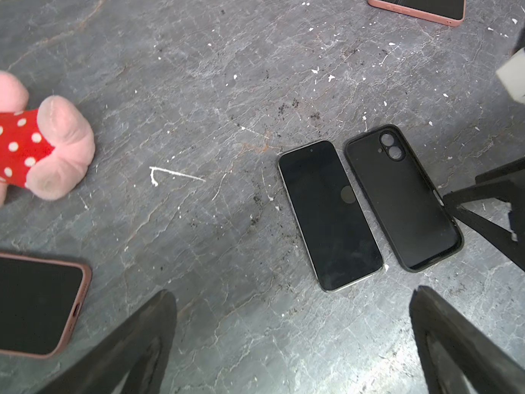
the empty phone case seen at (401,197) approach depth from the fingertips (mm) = 182
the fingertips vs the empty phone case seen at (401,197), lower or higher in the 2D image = lower
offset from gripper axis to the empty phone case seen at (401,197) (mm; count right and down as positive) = 123, 76
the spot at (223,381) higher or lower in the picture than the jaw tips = lower
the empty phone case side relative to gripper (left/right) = right
